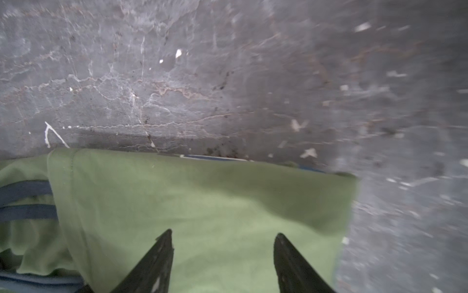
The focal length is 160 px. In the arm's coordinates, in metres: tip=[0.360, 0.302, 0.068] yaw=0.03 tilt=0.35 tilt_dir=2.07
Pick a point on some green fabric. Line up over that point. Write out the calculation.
Green fabric: pixel (124, 195)
Going straight down, the gripper lands at: (230, 206)
Offset right in the image: about -0.096 m
Offset up in the image: about 0.001 m
Image right, in the arm's axes = (cos(yaw), sin(yaw)) = (cos(0.03), sin(0.03)) = (1.000, 0.030)
Image up, in the arm's axes = (-sin(yaw), cos(yaw)) = (-0.030, 1.000)
Move = offset right * image right + offset up * image up = -0.096 * (1.000, 0.030) + 0.001 * (-0.030, 1.000) = (-0.096, -0.002) m
Target = tip + move = (0.360, 0.302) + (-0.096, -0.002) = (0.264, 0.300) m
Distance to move = sqrt((-0.096)^2 + (-0.002)^2) = 0.096 m
Lined up before moving (within 0.02 m)? 0.096 >= 0.02, so no
